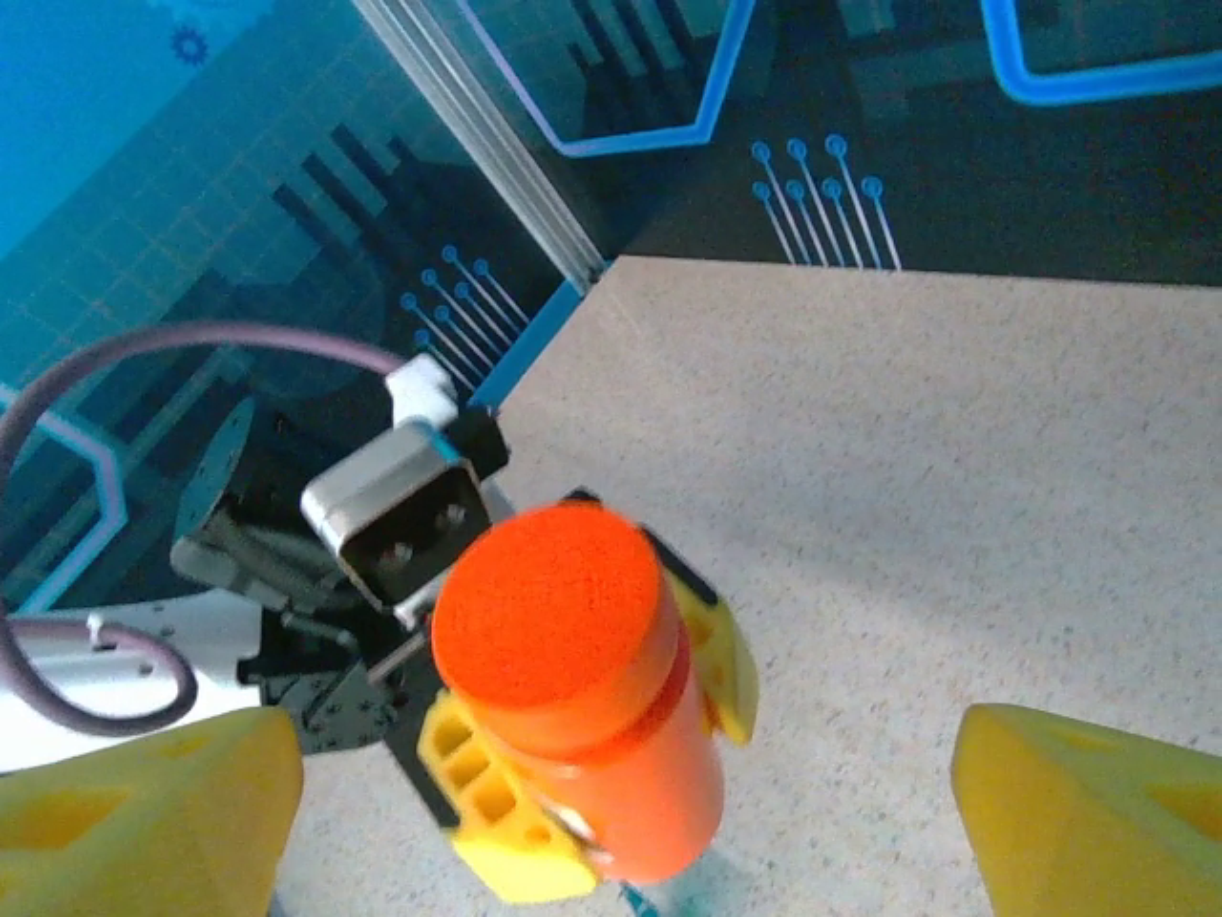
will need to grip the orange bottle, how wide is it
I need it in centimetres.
Close to 5 cm.
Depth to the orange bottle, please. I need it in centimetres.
Its depth is about 15 cm.
